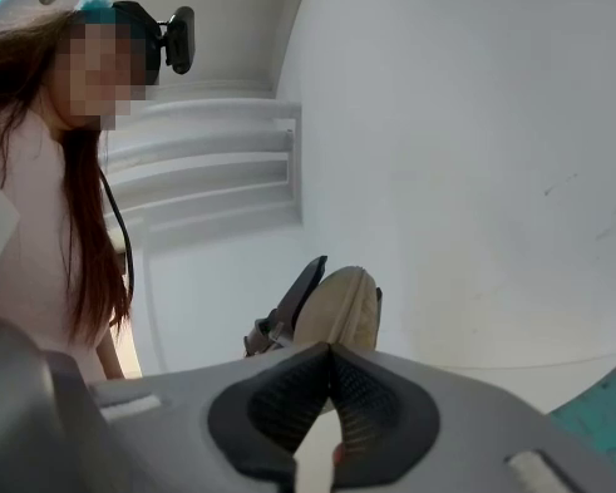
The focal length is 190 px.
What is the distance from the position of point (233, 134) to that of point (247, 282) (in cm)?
82.0

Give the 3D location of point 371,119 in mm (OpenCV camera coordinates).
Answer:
(195, -408, 516)

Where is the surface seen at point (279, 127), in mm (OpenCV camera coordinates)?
(-191, -733, 1061)

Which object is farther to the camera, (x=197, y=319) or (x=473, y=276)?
(x=197, y=319)

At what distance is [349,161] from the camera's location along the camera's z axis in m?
0.668

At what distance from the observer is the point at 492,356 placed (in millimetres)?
282

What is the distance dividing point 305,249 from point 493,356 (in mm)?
1017

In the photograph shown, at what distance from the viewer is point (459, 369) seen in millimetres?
362

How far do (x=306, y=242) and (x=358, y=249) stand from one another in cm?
50.2

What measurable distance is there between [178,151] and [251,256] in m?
0.714

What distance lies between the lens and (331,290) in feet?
0.472

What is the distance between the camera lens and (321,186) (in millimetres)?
900

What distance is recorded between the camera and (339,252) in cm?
86.2

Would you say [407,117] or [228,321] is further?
[228,321]

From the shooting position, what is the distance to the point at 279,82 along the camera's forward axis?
3.928ft

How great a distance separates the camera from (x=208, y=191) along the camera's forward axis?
3.886 feet

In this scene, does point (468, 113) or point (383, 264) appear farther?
point (383, 264)

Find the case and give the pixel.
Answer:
[339,305]
